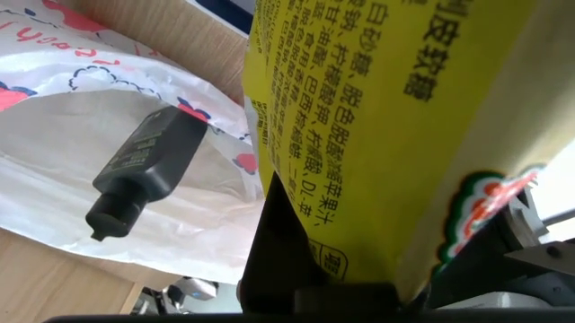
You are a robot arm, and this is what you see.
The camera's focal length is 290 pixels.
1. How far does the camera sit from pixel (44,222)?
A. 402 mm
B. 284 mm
B. 284 mm
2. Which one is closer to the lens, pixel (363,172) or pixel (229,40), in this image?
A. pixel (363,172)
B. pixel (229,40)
A. pixel (363,172)
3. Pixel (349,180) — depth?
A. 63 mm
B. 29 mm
A. 63 mm
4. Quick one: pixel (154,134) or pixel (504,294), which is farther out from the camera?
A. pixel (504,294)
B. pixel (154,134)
A. pixel (504,294)
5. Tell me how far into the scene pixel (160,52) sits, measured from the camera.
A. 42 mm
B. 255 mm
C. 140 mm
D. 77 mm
B. 255 mm
